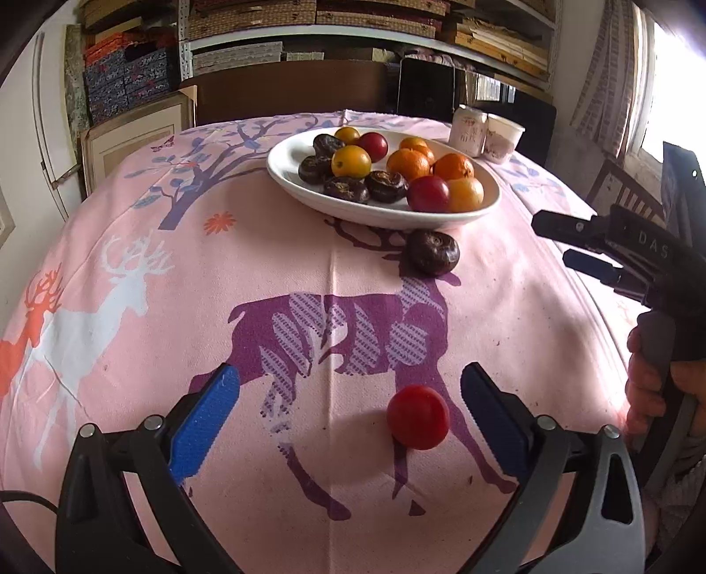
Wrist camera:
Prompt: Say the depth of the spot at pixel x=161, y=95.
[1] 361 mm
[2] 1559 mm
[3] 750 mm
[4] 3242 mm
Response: 3

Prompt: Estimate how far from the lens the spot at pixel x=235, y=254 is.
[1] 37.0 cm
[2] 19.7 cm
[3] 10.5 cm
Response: 2

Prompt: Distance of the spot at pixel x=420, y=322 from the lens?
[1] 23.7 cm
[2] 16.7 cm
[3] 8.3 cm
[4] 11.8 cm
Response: 2

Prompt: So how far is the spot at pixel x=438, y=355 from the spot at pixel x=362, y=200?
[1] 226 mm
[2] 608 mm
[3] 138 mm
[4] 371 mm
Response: 3

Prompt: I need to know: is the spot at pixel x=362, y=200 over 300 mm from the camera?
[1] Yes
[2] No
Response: 2

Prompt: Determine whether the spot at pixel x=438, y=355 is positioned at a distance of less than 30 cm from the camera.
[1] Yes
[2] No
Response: 1

